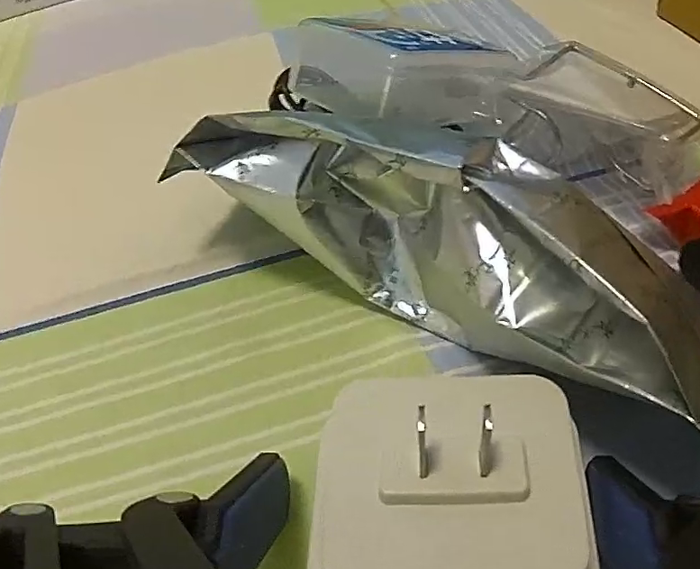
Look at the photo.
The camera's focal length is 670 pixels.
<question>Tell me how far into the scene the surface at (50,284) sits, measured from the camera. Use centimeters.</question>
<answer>22.6 cm</answer>
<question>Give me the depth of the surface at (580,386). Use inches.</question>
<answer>7.1 in</answer>
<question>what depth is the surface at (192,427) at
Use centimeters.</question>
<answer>18.2 cm</answer>
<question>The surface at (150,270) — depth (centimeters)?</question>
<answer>22.7 cm</answer>
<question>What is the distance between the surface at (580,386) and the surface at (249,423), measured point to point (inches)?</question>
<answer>3.7 in</answer>
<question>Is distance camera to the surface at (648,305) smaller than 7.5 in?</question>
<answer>yes</answer>
